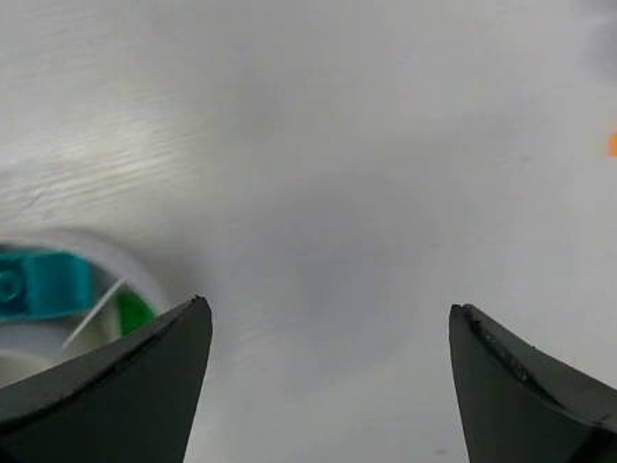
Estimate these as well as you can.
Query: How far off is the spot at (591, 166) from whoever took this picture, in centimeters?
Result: 41.6 cm
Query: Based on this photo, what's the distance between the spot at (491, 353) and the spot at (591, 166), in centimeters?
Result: 36.9 cm
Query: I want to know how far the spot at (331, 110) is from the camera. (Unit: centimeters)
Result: 36.7 cm
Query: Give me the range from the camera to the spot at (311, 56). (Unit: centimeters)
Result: 36.2 cm
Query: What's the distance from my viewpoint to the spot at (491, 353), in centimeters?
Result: 10.7 cm
